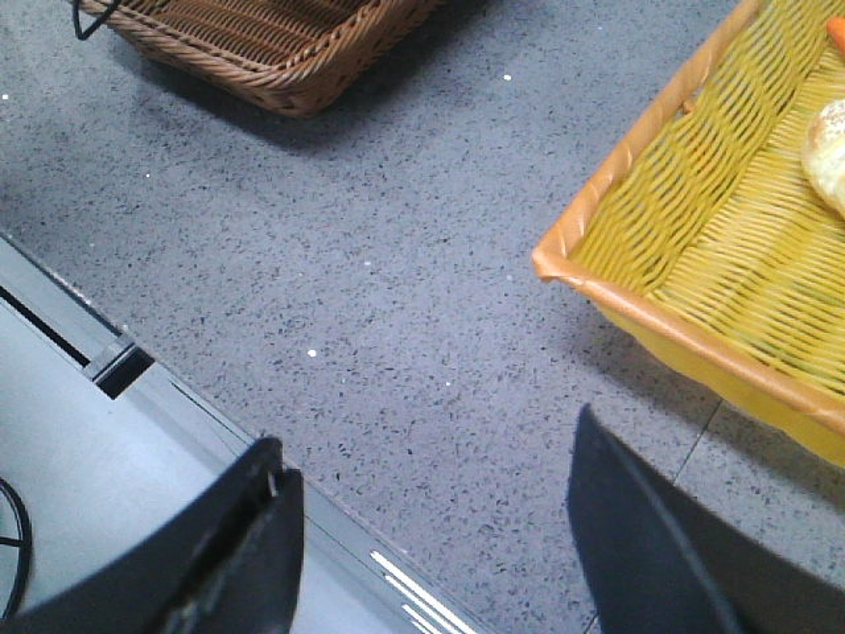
**Which way, left or right, should the yellow woven basket at column 700, row 238 be pushed, as seen from the camera, to bring it to the middle of the picture? Return JSON.**
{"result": "left"}

**Is it false that the carrot at column 837, row 23 sits left of the photo's centre? Return JSON.**
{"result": "yes"}

**If the bread roll at column 823, row 155 were removed, would the number of items to the left of the gripper, from the camera's view, go down? Return JSON.**
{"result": "no"}

